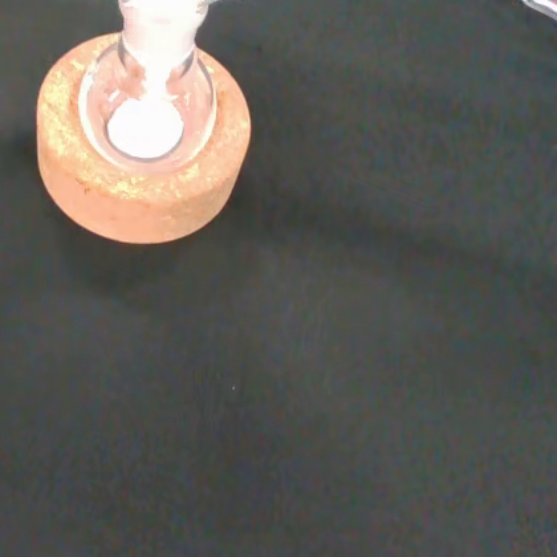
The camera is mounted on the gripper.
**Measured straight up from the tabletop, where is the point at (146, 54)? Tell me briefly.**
Relative to the tabletop, the height of the point at (146, 54) is 69 millimeters.

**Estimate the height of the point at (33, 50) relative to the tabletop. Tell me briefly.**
Measured up from the tabletop, the point at (33, 50) is at 0 millimeters.

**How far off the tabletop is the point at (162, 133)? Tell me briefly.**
The point at (162, 133) is 30 millimeters above the tabletop.

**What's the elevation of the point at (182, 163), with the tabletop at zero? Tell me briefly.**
Relative to the tabletop, the height of the point at (182, 163) is 28 millimeters.

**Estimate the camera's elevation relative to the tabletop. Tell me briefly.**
The lens's height over the tabletop is 263 millimeters.

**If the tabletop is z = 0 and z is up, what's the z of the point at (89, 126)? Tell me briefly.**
Relative to the tabletop, the height of the point at (89, 126) is 30 millimeters.

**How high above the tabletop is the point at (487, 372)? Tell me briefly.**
Relative to the tabletop, the height of the point at (487, 372) is 0 millimeters.

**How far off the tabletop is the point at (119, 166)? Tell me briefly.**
Measured up from the tabletop, the point at (119, 166) is at 28 millimeters.

